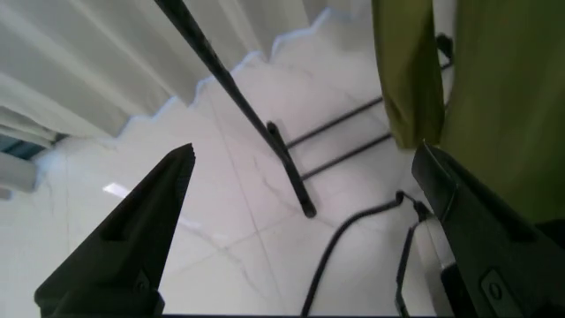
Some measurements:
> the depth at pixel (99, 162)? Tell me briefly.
Pixel (99, 162) sits about 134.2 centimeters away.
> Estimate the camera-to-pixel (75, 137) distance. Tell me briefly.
Roughly 143.9 centimeters from the viewpoint.
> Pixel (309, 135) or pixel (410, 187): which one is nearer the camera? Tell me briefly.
I'd say pixel (410, 187).
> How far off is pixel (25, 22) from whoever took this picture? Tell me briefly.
Estimated at 87.8 centimeters.
